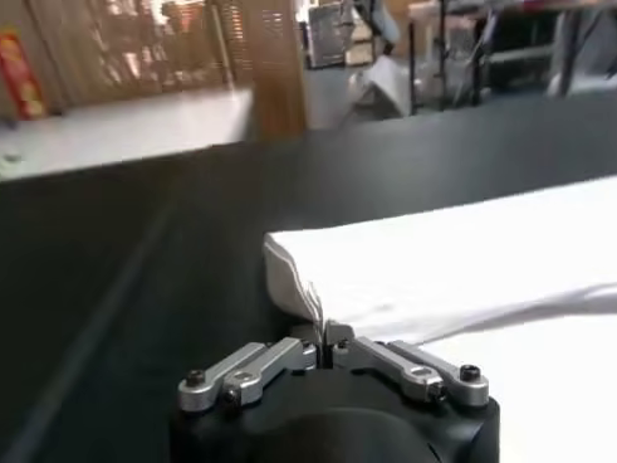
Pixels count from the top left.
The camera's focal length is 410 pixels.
the surface at (162, 344) depth (from camera) ... 24.7 centimeters.
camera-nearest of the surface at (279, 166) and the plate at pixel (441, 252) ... Can't see any plate.
measured depth of the surface at (153, 25) ... 114.6 centimeters.
black table pixel ... (89, 277)
